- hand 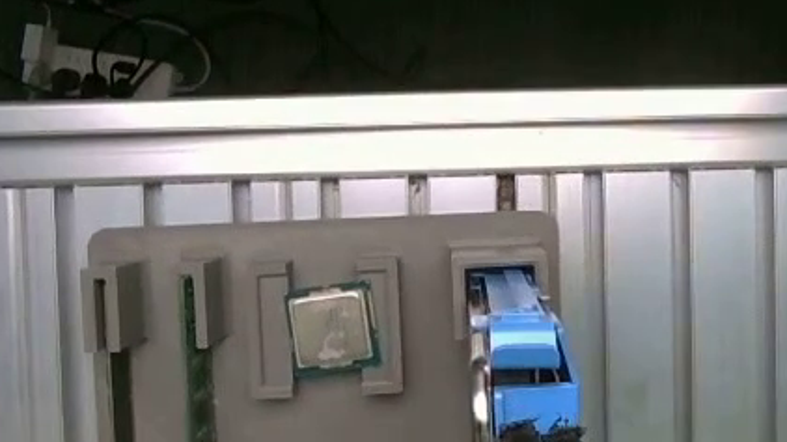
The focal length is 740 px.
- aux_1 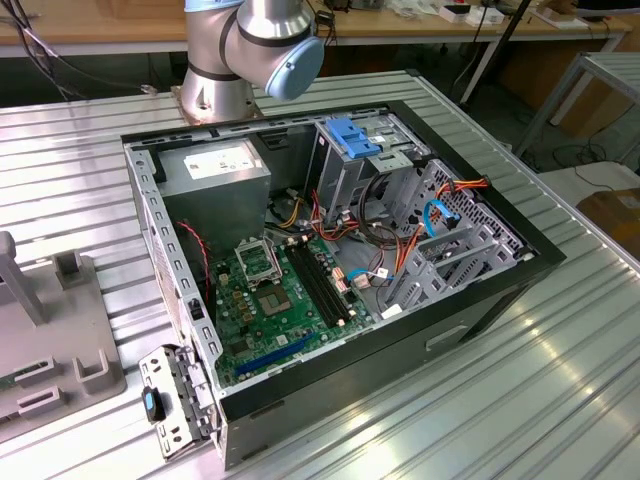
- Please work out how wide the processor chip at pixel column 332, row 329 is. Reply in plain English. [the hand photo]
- The processor chip at pixel column 332, row 329 has a width of 3.6 centimetres.
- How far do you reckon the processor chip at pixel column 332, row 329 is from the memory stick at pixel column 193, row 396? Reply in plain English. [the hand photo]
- The processor chip at pixel column 332, row 329 and the memory stick at pixel column 193, row 396 are 6.2 centimetres apart.
